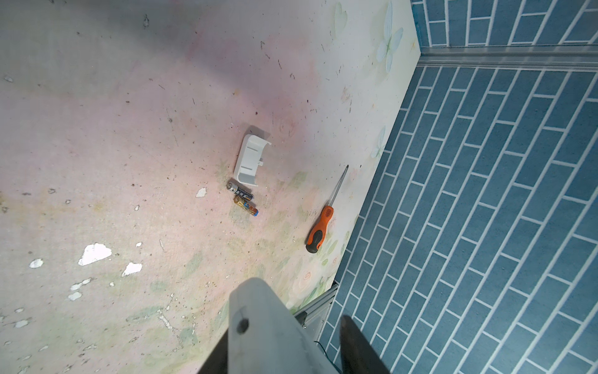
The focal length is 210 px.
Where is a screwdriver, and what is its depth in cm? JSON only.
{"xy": [320, 228], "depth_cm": 44.7}
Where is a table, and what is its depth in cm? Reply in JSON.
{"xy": [129, 129], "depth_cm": 16.7}
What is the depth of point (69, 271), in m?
0.170
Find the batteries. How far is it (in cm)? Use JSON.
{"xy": [240, 192], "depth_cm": 26.2}
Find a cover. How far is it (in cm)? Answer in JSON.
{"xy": [251, 160], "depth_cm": 26.4}
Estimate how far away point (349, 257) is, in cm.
75.7
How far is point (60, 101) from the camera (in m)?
0.136
